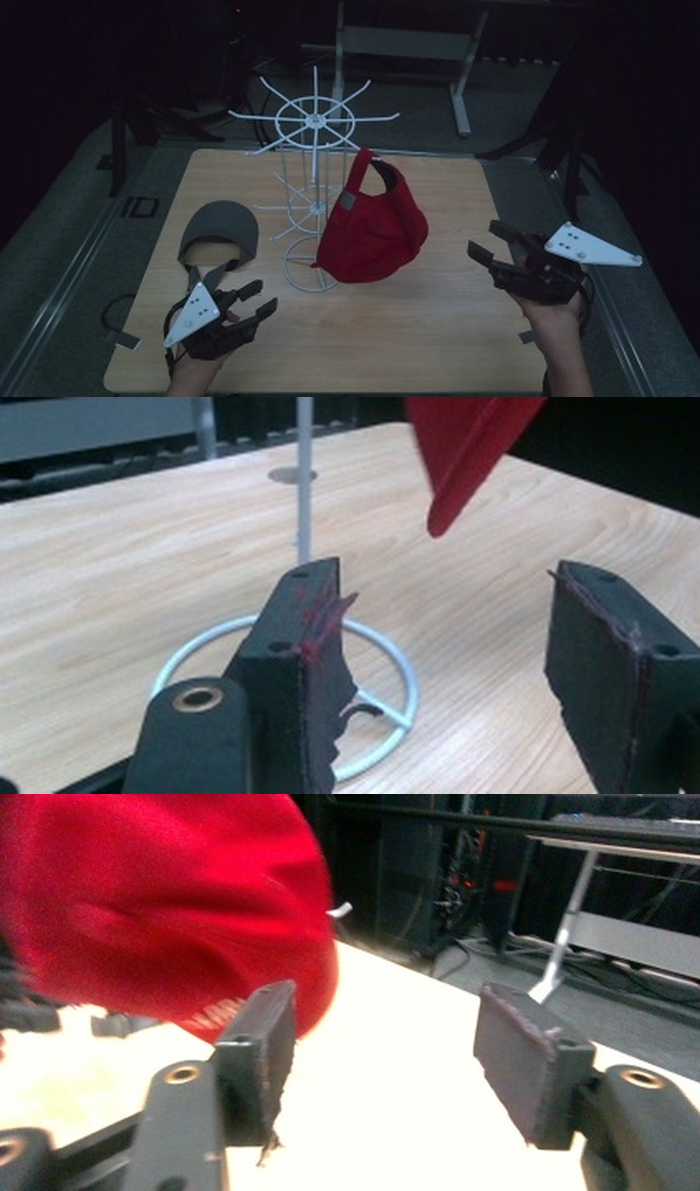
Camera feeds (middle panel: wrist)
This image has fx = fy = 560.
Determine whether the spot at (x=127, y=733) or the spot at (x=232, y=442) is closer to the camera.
The spot at (x=127, y=733).
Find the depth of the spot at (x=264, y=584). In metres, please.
About 0.395 m.
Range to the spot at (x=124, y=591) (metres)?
About 0.382 m.
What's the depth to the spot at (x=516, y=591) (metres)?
About 0.395 m.
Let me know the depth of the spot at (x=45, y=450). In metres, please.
About 1.663 m.
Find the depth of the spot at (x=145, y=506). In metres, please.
About 0.501 m.
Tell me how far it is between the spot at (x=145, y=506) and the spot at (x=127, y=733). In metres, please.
About 0.277 m.
